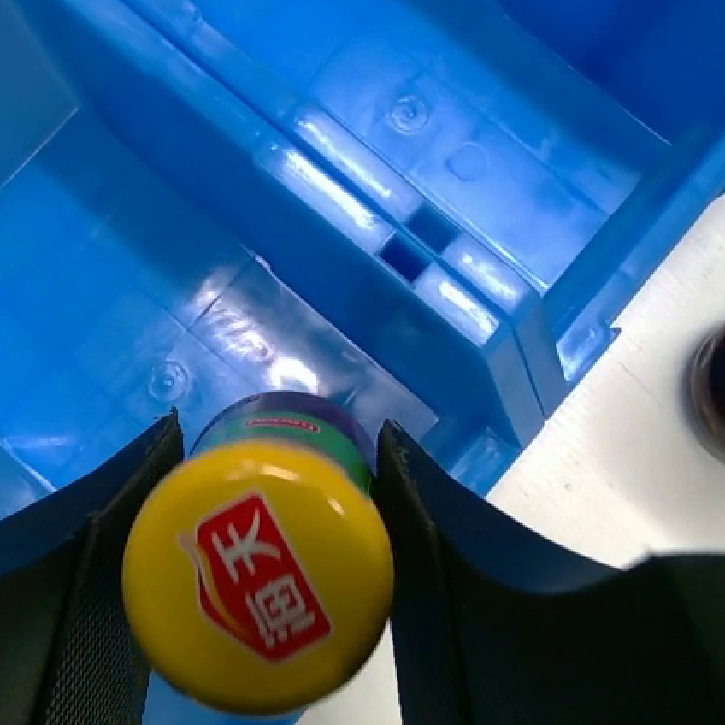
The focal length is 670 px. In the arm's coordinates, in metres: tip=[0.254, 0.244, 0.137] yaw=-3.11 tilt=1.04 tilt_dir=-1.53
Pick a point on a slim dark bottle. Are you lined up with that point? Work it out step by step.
Slim dark bottle: at (257, 599)
Where the gripper would land if it went straight down: (279, 435)
Gap right in the image ≈ 0.001 m
Gap up in the image ≈ -0.023 m
Image right, in the arm's axes = (cos(yaw), sin(yaw)) = (cos(-3.11), sin(-3.11)) = (-1.000, -0.032)
Image up, in the arm's axes = (-sin(yaw), cos(yaw)) = (0.032, -1.000)
Move = gap right · image right + gap up · image up = 0.001 · (-1.000, -0.032) + (-0.023) · (0.032, -1.000) = (-0.002, 0.023) m
Target = tip + move = (0.254, 0.244) + (-0.002, 0.023) = (0.252, 0.267) m
Length of the move = √((-0.002)² + 0.023²) = 0.023 m
Lined up (within 0.02 m)? 0.023 ≥ 0.02, so no
